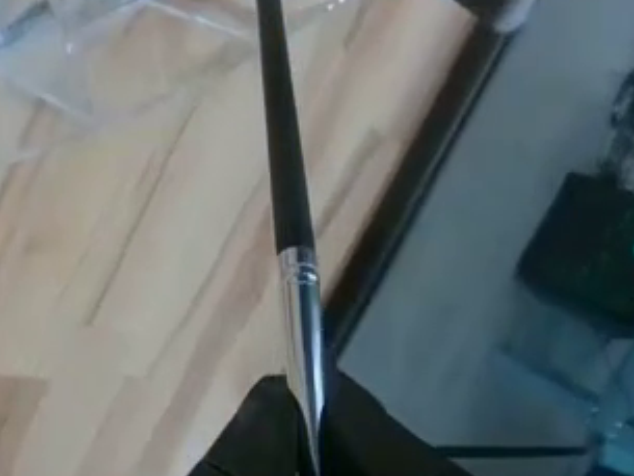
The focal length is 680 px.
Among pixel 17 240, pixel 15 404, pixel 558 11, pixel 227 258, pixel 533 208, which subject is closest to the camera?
pixel 17 240

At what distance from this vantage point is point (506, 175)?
2390 millimetres

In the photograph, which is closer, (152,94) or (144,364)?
(152,94)

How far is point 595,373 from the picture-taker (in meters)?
2.956

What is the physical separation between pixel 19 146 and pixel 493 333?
110.04 inches

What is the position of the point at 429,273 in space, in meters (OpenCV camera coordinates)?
(0.368, 0.121, 2.310)

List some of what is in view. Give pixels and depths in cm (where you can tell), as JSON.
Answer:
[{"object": "slim dark brush", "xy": [277, 138]}, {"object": "silver ferrule", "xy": [300, 352]}, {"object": "container", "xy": [32, 32], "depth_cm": 24.7}]

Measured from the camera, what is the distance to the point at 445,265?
2.370m

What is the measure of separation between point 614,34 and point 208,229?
98.70 inches

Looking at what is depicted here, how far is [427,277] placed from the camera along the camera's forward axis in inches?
91.05

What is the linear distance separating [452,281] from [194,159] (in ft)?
7.187

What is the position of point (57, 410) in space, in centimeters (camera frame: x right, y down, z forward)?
(-13.3, 8.8, 32.8)

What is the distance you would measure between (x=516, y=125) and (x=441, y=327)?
2.480 feet

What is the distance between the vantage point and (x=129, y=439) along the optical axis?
0.374 m

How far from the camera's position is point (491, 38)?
0.444m

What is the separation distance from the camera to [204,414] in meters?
0.413

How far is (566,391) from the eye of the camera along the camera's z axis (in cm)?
295.8

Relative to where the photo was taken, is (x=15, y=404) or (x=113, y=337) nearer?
(x=15, y=404)
